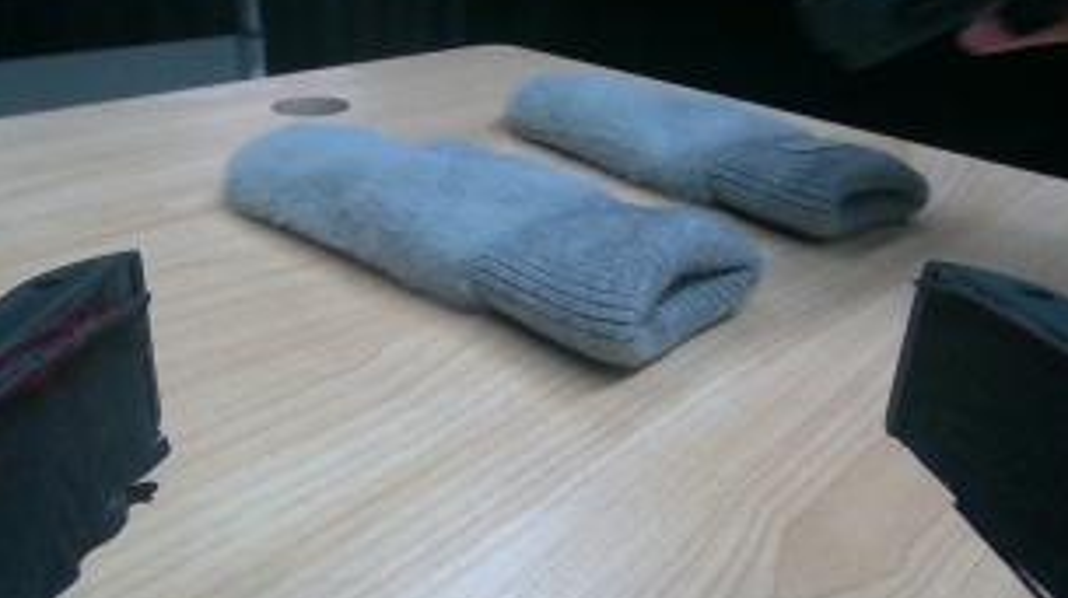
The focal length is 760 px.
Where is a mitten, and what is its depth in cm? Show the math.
Location: (684, 145)
Edge pixels: (513, 97), (918, 208)
Apparent size = sqrt((918 - 513)^2 + (208 - 97)^2) = 420 px
True size: about 21.0 cm
Depth = focal length * true size / apparent size = 760 * 21.0 / 420 = 38.0 cm
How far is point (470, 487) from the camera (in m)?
0.19
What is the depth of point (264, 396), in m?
0.22
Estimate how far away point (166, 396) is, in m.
0.21
